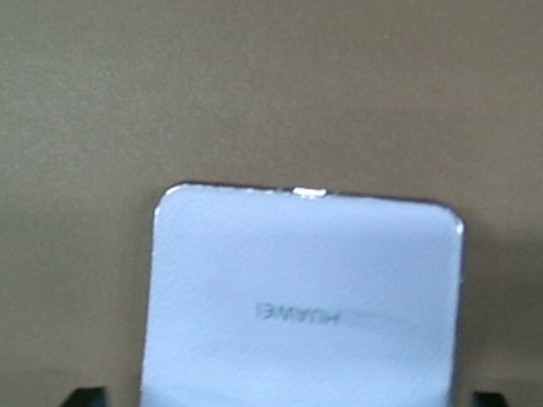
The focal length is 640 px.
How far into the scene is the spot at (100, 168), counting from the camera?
It's 17.8 cm away.
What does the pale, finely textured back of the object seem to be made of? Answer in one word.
Leather
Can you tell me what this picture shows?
A pale bluish-white Huawei device with rounded corners, likely a phone, lies on a plain brown surface, with dark gripper tips at the bottom edge of the view.
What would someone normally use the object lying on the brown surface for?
It looks like a phone, which is normally used for calls, messages and going online.
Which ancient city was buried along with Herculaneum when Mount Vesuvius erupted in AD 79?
Pompeii was buried along with Herculaneum in that eruption.
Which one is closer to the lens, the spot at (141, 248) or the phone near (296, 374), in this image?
The phone near (296, 374), by the look of it.
